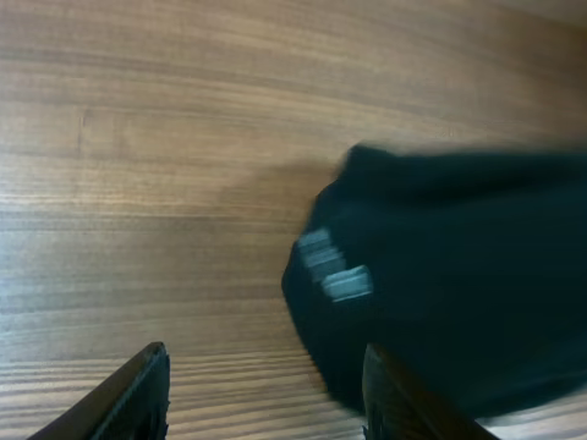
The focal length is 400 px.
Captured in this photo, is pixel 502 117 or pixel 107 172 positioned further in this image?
pixel 502 117

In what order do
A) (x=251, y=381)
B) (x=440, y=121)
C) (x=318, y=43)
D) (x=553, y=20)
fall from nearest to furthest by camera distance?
(x=251, y=381) → (x=318, y=43) → (x=440, y=121) → (x=553, y=20)

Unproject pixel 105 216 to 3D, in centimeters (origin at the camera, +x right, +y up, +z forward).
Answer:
(-16.4, 0.3, 33.6)

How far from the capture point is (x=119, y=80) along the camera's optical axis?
14.84 inches

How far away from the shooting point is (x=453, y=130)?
0.543m

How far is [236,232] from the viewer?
14.97 inches

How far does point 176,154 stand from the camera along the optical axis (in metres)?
0.379

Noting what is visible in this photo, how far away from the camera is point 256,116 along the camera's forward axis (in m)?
0.427

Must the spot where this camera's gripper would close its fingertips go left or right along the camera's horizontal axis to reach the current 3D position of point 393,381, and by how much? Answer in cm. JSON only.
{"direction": "right", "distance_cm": 2.5}

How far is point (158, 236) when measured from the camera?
0.350 metres

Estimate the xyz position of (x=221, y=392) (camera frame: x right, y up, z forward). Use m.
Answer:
(-0.061, -0.147, 0.333)

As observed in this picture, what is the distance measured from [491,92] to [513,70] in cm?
8.0

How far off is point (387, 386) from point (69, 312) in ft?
1.000

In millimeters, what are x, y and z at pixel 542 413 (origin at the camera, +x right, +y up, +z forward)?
(282, -220, 463)

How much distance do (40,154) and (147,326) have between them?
17.6 centimetres

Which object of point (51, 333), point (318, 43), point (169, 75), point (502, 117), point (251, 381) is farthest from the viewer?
point (502, 117)

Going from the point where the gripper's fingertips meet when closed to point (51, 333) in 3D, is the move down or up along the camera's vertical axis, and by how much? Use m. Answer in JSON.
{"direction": "down", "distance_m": 0.054}

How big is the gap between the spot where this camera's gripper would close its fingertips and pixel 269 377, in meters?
0.280

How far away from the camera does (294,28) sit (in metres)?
0.486

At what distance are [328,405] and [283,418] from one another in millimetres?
46

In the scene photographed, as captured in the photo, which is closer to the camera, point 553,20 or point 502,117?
point 502,117

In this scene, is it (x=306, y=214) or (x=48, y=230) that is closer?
(x=48, y=230)

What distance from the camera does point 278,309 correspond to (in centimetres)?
37.5

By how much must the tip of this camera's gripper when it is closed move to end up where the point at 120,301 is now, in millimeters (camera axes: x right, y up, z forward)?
(-138, -34, 227)

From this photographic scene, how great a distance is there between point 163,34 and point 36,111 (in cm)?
15.4

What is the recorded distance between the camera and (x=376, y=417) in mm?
86

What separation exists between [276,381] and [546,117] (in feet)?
1.901
